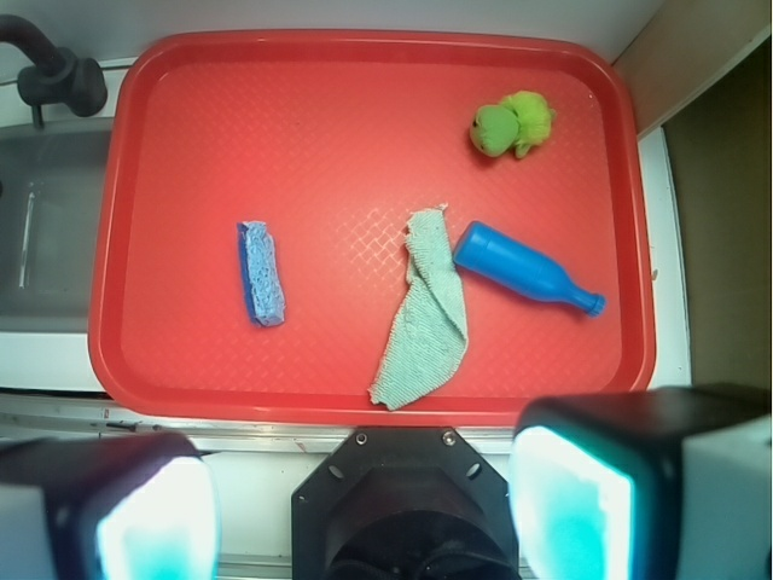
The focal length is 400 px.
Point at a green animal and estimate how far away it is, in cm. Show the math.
Position in the image: (516, 123)
Edges: (502, 100), (525, 154)
Size in the image = √((525 - 502)² + (154 - 100)²) = 59 px
Real size ≈ 4.4 cm
Depth = focal length · real size / size in the image = 400 · 4.4 / 59 = 29.8 cm
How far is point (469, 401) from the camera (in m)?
0.264
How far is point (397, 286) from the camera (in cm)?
28.2
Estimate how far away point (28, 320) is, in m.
0.280
